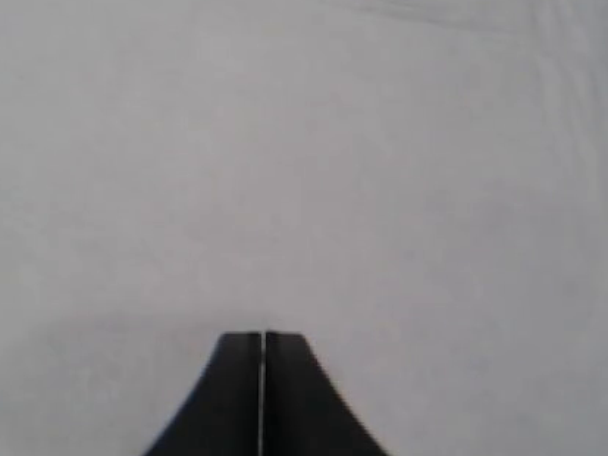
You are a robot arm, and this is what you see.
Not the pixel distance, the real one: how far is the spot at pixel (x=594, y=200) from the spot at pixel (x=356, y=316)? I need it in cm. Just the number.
10.7

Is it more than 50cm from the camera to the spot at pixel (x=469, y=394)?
no

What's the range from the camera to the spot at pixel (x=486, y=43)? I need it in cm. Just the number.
29.9

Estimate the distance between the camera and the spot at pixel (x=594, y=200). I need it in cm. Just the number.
26.8

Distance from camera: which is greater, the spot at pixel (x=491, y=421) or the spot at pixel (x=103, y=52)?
spot at pixel (x=103, y=52)

